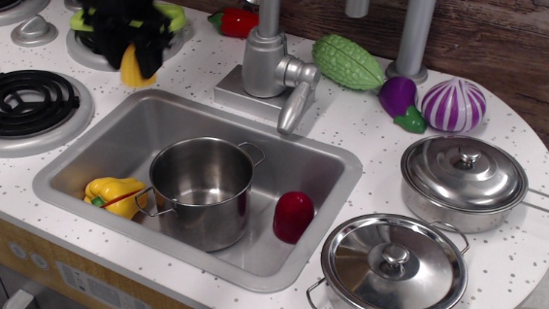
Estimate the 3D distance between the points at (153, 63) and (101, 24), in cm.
5.8
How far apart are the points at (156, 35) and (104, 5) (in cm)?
5.2
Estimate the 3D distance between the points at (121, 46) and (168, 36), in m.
0.07
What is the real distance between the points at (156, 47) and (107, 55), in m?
0.06
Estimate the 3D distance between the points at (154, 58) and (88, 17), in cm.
7.2
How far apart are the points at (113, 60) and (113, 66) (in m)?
0.006
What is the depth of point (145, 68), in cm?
55.3
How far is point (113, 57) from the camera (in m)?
0.57
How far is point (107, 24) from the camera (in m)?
0.55
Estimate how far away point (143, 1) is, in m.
0.53
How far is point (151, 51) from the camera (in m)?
0.54
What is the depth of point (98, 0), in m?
0.54
